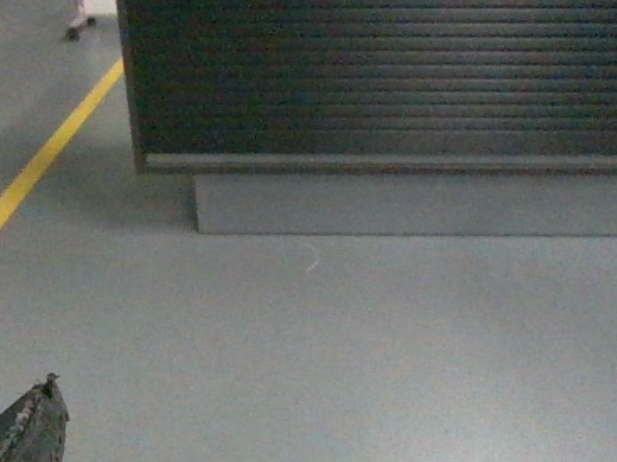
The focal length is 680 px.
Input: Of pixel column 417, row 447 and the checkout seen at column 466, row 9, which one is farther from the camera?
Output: The checkout seen at column 466, row 9, I'd say.
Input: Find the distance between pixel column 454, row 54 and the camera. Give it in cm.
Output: Roughly 110.8 centimetres from the viewpoint.
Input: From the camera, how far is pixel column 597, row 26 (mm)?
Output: It's about 1089 millimetres away.
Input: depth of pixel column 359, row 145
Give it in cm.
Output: Its depth is about 117.9 centimetres.
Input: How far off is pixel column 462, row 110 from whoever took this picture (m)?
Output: Close to 1.148 metres.
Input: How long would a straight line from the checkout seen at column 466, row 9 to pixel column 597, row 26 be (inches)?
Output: My estimate is 8.2 inches.
